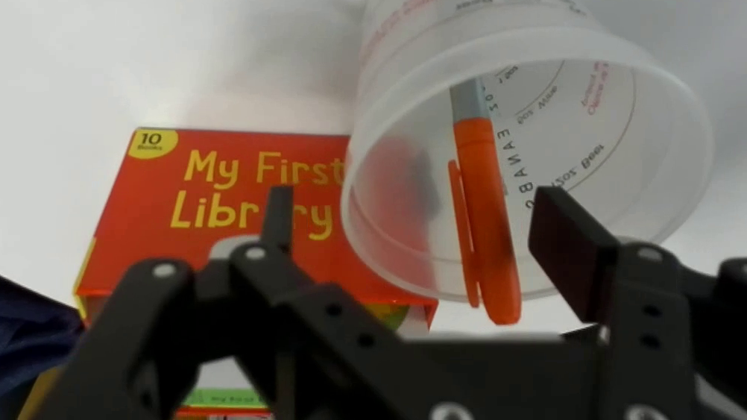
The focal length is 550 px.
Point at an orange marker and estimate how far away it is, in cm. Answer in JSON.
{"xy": [490, 268], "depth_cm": 16.6}
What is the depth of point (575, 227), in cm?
13.6
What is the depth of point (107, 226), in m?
0.225
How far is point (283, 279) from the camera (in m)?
0.110
